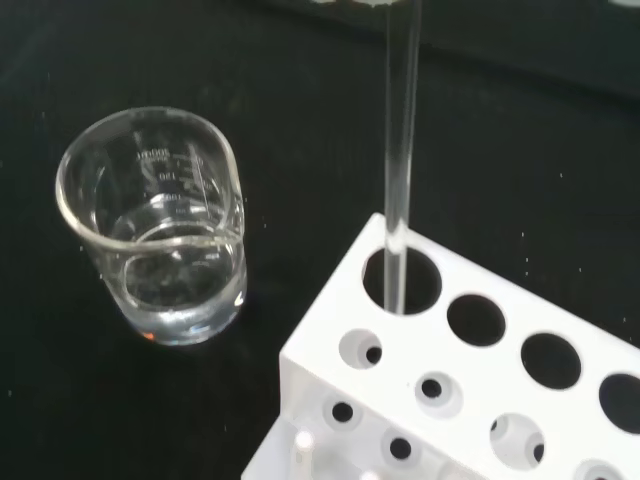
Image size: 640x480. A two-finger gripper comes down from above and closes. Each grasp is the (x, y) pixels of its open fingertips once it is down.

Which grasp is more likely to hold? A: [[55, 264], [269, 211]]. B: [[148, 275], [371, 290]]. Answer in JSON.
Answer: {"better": "A", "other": "finger_hits_object"}

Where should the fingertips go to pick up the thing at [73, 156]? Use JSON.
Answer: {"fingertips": [[50, 249], [262, 186]]}

